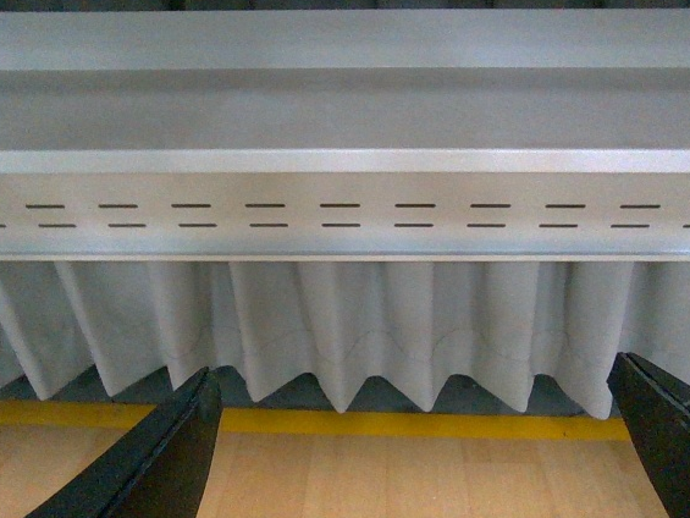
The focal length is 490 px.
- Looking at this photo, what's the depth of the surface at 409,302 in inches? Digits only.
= 28.5
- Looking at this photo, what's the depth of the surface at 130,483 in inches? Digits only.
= 2.7
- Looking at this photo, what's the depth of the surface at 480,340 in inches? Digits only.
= 32.0
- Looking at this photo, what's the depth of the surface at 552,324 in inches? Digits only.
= 30.6
